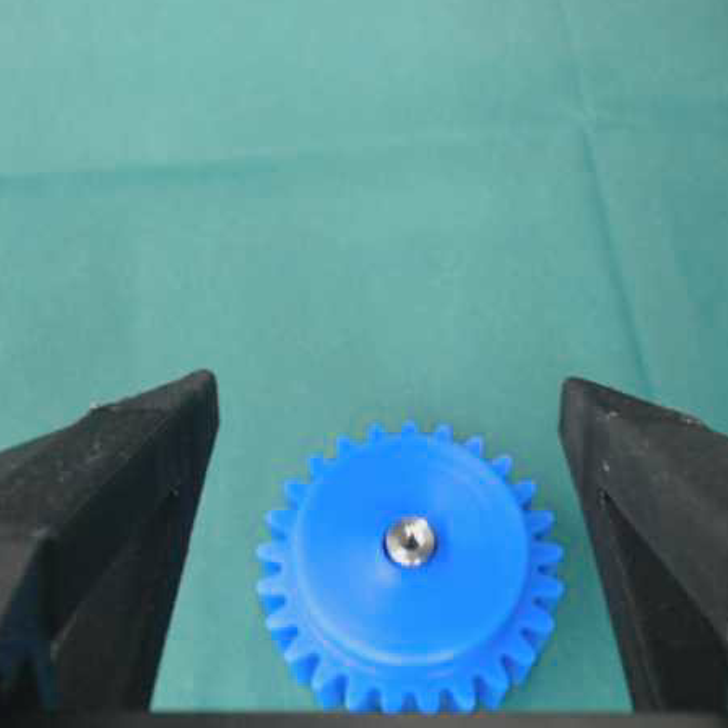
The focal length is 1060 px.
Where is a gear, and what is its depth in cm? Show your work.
Pixel: (410, 589)
Edges: (264, 567), (554, 567)
Apparent span = 554 - 264 = 290 px
Physical span: about 7.6 cm
Depth = focal length * physical span / apparent span = 1060 * 7.6 / 290 = 27.8 cm
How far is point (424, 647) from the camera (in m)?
0.25
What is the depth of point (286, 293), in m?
0.35
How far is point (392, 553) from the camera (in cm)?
26.0
